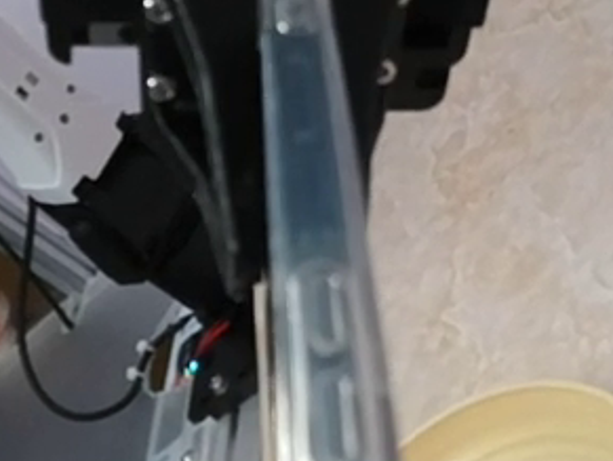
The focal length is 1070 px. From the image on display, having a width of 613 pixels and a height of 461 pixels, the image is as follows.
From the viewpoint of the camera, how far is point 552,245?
1.613 feet

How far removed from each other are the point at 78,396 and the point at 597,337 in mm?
507

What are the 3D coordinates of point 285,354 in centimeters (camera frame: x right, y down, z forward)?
(-0.2, 1.2, 10.4)

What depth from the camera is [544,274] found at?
48.4 centimetres

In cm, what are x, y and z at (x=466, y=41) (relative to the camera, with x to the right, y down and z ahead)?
(3.7, -4.4, 24.6)

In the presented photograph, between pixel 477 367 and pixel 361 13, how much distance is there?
32.1cm

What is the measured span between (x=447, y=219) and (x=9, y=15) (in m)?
0.44

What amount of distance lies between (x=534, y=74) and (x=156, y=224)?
240 mm

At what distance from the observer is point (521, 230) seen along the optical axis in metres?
0.52

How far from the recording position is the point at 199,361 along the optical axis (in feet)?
2.24

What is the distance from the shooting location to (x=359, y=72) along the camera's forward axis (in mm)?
185

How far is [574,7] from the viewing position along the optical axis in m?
0.60

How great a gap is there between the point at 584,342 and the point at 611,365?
2.2 centimetres

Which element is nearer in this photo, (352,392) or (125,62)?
(352,392)

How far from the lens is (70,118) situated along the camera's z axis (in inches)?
23.98

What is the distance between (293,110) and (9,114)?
48.4 centimetres

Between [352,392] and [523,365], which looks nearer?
[352,392]

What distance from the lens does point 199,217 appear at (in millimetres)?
666

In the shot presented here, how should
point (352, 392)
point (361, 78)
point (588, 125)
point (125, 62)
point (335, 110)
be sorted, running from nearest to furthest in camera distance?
1. point (352, 392)
2. point (335, 110)
3. point (361, 78)
4. point (588, 125)
5. point (125, 62)

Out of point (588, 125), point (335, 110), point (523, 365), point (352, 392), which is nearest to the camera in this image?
point (352, 392)

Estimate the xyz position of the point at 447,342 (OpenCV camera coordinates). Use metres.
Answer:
(0.067, 0.054, 0.513)

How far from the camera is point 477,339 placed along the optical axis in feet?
1.62

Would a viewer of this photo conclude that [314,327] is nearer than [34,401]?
Yes
